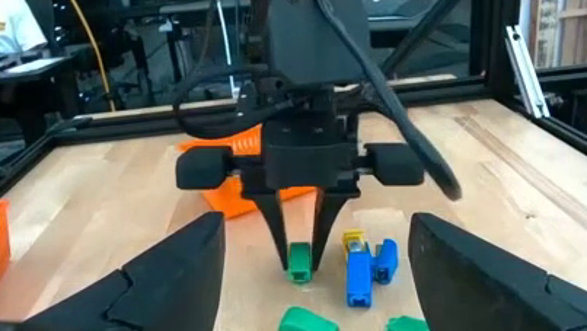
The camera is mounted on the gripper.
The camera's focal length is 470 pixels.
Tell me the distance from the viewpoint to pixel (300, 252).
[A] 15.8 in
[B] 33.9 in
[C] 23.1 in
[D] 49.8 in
A
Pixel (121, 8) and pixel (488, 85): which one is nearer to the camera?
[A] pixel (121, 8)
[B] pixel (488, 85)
B
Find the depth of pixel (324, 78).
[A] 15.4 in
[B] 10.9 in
B
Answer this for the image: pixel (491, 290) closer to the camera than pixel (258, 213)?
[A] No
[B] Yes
B
